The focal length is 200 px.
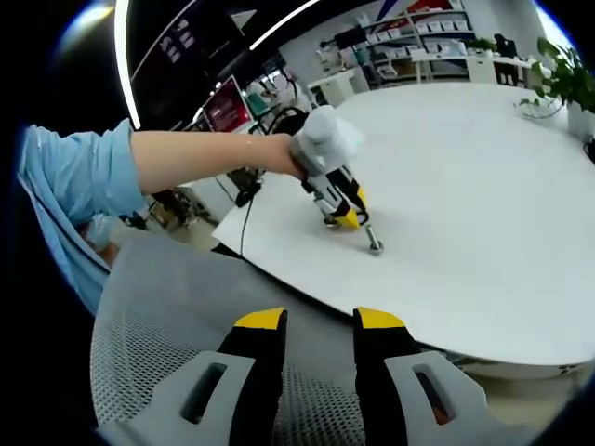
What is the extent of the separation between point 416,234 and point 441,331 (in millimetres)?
153

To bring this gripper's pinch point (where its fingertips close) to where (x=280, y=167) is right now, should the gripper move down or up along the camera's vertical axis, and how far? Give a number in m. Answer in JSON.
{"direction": "up", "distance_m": 0.133}

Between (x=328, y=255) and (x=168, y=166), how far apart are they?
284mm

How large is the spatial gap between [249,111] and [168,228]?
15.702 feet

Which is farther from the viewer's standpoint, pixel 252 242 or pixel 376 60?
pixel 376 60

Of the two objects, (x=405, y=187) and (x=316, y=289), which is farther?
(x=405, y=187)

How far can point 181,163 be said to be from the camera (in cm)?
20.6

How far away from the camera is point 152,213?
148.94 inches

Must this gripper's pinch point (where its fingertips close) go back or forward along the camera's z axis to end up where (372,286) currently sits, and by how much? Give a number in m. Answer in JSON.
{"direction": "forward", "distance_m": 0.129}

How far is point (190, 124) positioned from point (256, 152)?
18.098ft

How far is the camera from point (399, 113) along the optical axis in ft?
1.963

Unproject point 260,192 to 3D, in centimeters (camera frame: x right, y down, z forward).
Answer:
(-16.8, -10.4, 64.9)

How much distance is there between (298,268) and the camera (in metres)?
0.346

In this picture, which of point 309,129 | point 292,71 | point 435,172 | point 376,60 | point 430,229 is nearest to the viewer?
point 309,129

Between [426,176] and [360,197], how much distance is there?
0.154 m

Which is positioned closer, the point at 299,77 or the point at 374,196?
the point at 374,196

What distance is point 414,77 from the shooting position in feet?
10.184

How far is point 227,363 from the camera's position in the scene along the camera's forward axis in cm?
5.5

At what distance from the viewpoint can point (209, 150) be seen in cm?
21.8

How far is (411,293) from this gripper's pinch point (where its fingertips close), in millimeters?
157

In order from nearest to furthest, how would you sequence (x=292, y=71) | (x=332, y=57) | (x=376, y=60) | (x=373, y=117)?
(x=373, y=117), (x=376, y=60), (x=332, y=57), (x=292, y=71)

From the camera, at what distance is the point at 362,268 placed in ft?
0.932

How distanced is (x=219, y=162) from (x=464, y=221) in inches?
14.56

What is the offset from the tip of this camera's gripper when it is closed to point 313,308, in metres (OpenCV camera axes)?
(-0.006, 0.075, 0.155)

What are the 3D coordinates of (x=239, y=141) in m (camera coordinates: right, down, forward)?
(-0.095, -0.109, 0.235)

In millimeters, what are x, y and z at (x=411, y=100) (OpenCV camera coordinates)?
(439, -532, 650)

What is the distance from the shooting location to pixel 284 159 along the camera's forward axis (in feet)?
0.857
